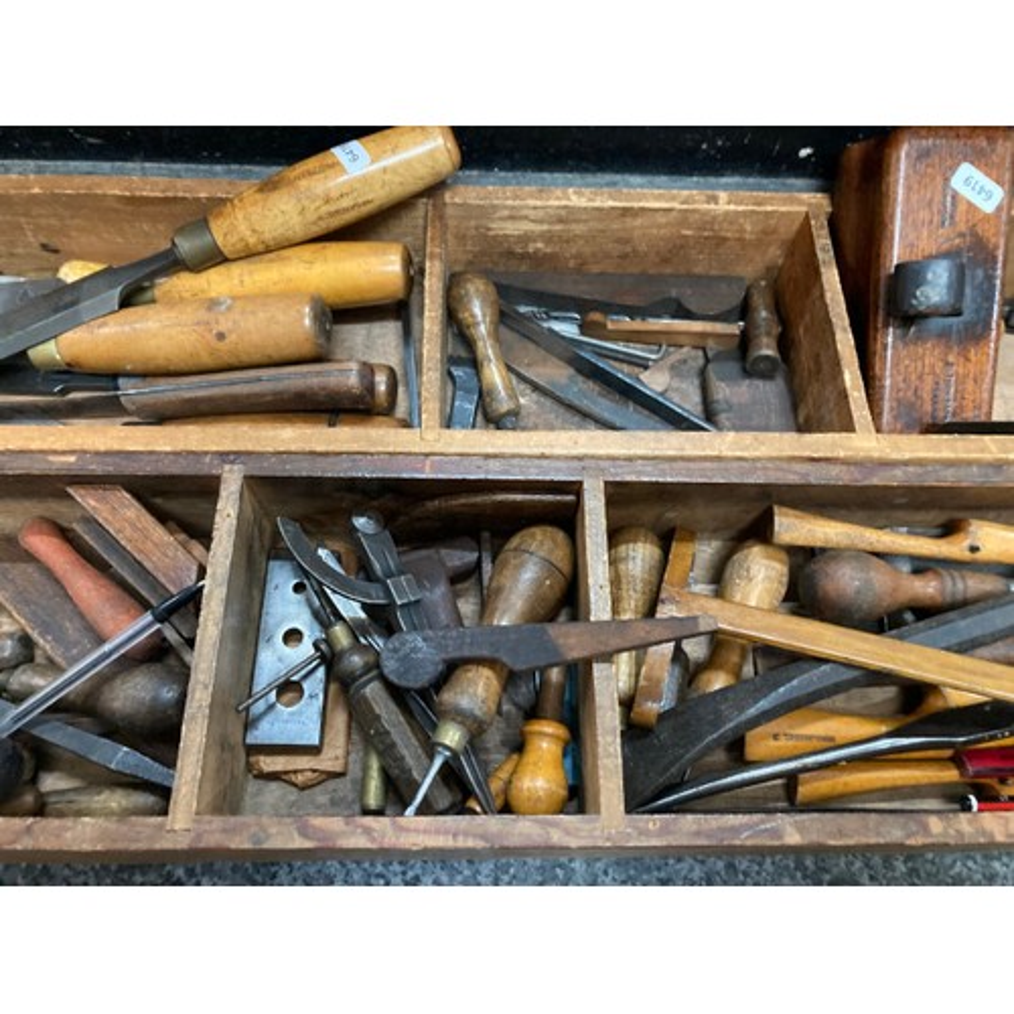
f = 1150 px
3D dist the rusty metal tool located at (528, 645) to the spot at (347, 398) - 138 millimetres
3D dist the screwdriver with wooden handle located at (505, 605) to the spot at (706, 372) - 166 millimetres
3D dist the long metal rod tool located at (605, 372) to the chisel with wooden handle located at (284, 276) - 156 millimetres
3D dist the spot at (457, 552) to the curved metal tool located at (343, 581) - 64 millimetres
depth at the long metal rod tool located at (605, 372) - 552 millimetres
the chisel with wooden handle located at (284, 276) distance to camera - 520 millimetres
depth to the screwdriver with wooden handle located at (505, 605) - 481 millimetres
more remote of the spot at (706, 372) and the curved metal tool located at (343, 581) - the spot at (706, 372)
